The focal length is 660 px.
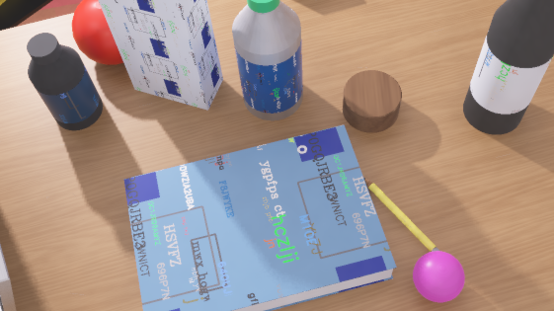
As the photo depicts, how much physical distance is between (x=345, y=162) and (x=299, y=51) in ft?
0.381

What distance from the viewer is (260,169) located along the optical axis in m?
0.645

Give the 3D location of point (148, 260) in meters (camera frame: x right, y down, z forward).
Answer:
(-0.117, 0.096, 0.606)

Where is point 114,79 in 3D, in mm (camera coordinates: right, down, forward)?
(-186, -87, 746)

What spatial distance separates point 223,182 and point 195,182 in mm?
28

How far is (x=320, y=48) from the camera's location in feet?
2.465

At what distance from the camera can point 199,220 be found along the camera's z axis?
62.2 cm

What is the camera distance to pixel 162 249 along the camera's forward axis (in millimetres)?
610

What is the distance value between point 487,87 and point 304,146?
18.2cm

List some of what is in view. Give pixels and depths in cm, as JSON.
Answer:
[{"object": "book", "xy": [254, 232], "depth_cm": 61.4}, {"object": "bottle", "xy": [521, 39], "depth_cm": 56.0}, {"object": "pen", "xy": [401, 216], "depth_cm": 64.0}]

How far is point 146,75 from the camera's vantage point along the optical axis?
0.699m

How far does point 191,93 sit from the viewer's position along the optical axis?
2.291 ft

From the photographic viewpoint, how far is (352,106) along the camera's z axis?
2.213 feet

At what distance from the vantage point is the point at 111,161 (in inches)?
27.32
